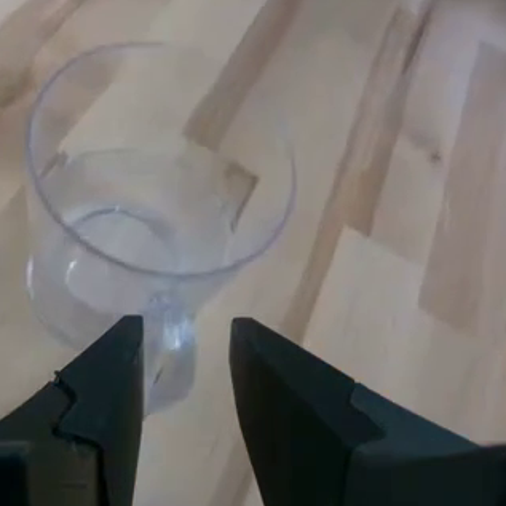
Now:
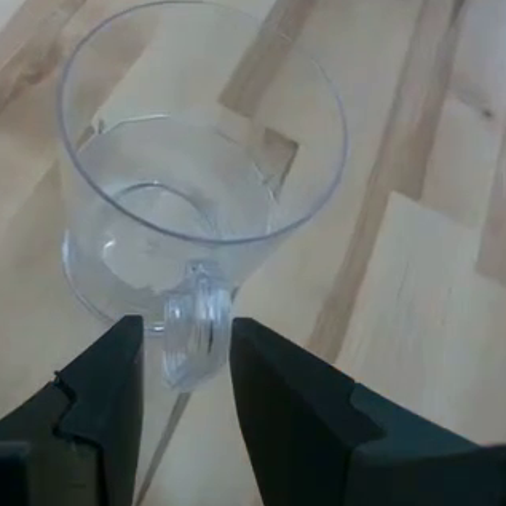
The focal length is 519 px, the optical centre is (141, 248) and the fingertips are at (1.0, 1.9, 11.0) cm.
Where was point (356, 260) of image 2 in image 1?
[309, 290]
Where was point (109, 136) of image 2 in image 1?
[74, 164]
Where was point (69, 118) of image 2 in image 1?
[38, 143]
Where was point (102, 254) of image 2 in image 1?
[65, 278]
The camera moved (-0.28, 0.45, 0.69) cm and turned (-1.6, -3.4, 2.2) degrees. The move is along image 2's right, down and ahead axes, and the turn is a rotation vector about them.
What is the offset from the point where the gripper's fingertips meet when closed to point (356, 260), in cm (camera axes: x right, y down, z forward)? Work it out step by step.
Same point in image 1: (309, 290)
Lens distortion: small, but the parallax is too slight for a reliable depth
Estimated depth ≈ 21.0 cm
Right of the camera = (x − centre x) × depth / focal length = (356 − 141) × 21.0 / 519 = 8.7 cm
Down from the camera = (y − centre y) × depth / focal length = (260 − 248) × 21.0 / 519 = 0.5 cm
From the fingertips = (right, down, depth) − fingertips = (8.7, 0.5, 21.0) − (1.0, 1.9, 11.0) = (7.7, -1.4, 10.0) cm
Is that point where the fingertips would close? no
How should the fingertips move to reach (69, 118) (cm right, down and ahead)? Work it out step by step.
Same point in image 1: (38, 143)
Lens distortion: small
Without the rotation = (38, 143) rotated by (1.6, 3.4, -2.2) degrees = (65, 132)
Shift in y = 132 − 118 = 14 px
Pixels from centre = 132 − 248 = -116 px
Depth = (focal length × move down − pixels from centre × move ahead) / shift = (519 × 0.45 − (-116) × 0.69) / 14 = (233.55 − (-80.04)) / 14 = 313.59 / 14 = 22.4 cm
Right of the camera = (x − centre x) × depth / focal length = (69 − 141) × 22.4 / 519 = -3.1 cm
Down from the camera = (y − centre y) × depth / focal length = (118 − 248) × 22.4 / 519 = -5.6 cm
From the fingertips = (right, down, depth) − fingertips = (-3.1, -5.6, 22.4) − (1.0, 1.9, 11.0) = (-4.1, -7.5, 11.4) cm
Is that point where the fingertips would close? no
